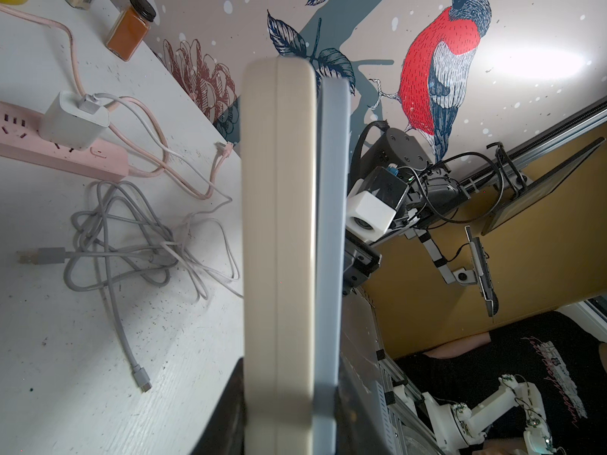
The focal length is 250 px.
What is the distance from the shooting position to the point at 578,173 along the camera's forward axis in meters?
0.84

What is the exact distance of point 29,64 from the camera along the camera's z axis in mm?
316

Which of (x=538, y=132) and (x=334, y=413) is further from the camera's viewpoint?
(x=538, y=132)

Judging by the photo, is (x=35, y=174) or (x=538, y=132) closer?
(x=35, y=174)

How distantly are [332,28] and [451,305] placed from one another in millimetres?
1070

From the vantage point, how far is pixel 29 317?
211mm

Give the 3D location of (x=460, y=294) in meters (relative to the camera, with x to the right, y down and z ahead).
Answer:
(0.637, 0.256, 1.107)

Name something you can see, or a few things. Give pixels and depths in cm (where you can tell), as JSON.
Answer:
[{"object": "charger", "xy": [74, 120], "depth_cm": 24.9}, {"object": "scale", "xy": [283, 236], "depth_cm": 6.1}, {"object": "tangled grey cable", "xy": [120, 254]}]

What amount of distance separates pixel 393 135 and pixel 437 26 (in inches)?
20.44

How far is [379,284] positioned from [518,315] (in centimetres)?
60.5

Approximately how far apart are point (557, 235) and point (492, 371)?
1.799 ft

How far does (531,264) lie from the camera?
102.4 cm

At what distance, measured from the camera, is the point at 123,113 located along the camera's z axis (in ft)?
1.38

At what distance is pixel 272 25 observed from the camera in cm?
62.6

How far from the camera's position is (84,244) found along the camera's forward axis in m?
0.28

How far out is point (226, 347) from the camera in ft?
1.24

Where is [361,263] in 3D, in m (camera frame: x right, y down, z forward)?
(0.062, 0.037, 0.285)

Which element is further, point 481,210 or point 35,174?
point 481,210
